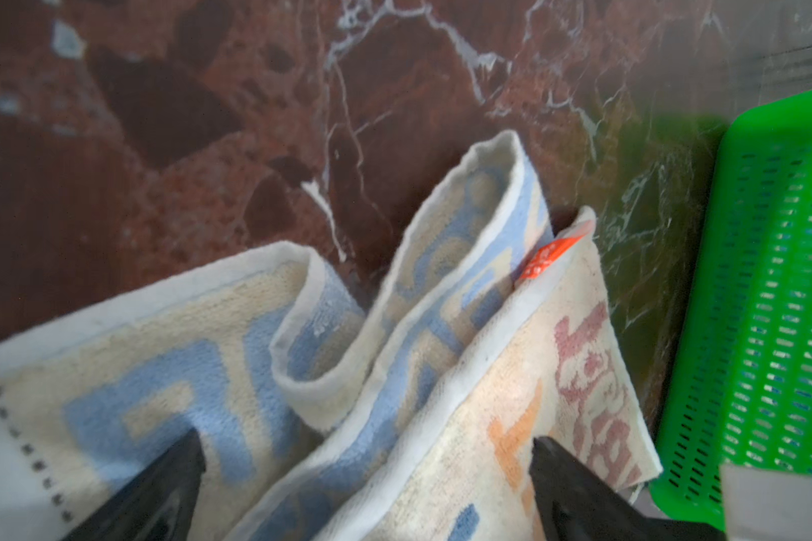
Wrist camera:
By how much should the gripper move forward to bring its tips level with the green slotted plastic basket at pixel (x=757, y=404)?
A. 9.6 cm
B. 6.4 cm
A
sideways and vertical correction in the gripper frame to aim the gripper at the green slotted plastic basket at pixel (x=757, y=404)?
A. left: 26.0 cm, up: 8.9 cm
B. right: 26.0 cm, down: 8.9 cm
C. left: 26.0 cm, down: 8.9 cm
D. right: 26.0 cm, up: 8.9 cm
B
